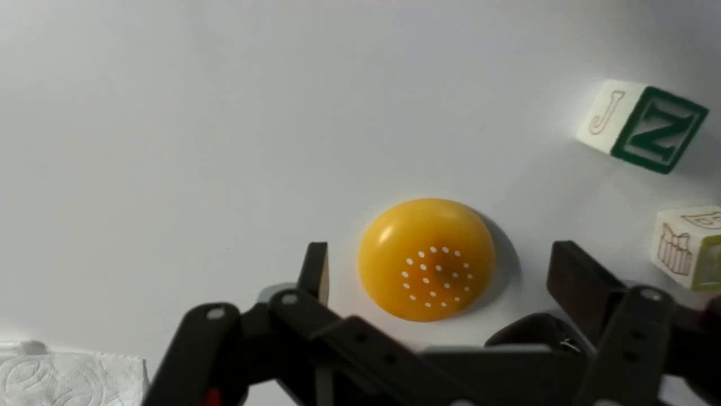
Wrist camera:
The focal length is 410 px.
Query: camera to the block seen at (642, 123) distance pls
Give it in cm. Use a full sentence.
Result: The z-distance from the camera to the block seen at (642, 123) is 16.4 cm.
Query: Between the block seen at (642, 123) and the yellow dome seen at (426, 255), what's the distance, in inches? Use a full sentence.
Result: distance from the block seen at (642, 123) to the yellow dome seen at (426, 255) is roughly 4.1 in
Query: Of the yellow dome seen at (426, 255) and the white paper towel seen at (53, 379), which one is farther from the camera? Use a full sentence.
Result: Of the white paper towel seen at (53, 379) and the yellow dome seen at (426, 255), the more distant from the viewpoint is the white paper towel.
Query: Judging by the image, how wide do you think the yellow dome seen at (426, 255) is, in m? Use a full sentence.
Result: A gripper closing on the yellow dome seen at (426, 255) needs an opening of about 0.069 m.
